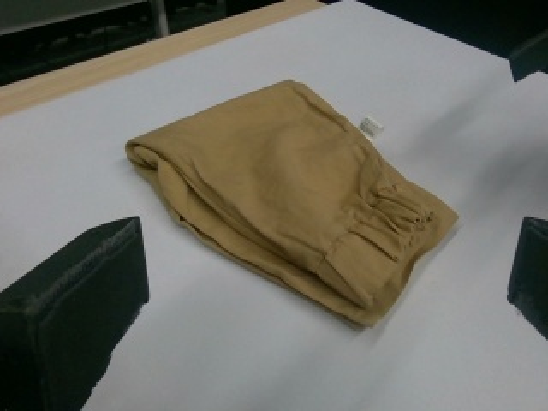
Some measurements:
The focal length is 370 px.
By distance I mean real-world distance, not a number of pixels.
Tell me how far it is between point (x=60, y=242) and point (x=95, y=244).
Close to 22.0 centimetres.
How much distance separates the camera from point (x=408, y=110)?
Roughly 39.2 centimetres from the viewpoint.
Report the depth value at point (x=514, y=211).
Its depth is about 29.8 centimetres.
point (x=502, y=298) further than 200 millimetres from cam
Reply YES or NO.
YES
